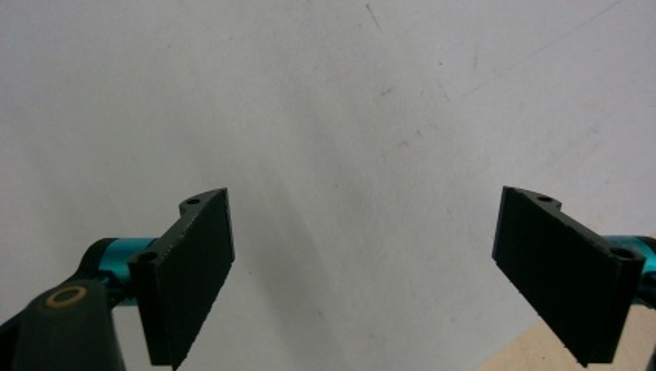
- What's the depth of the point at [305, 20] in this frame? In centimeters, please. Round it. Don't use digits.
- Seventeen centimetres.
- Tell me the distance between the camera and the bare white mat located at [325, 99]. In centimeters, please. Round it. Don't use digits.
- Seventeen centimetres.
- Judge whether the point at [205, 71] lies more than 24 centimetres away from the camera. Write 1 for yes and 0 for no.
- 0
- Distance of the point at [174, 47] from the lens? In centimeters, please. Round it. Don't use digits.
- Sixteen centimetres.
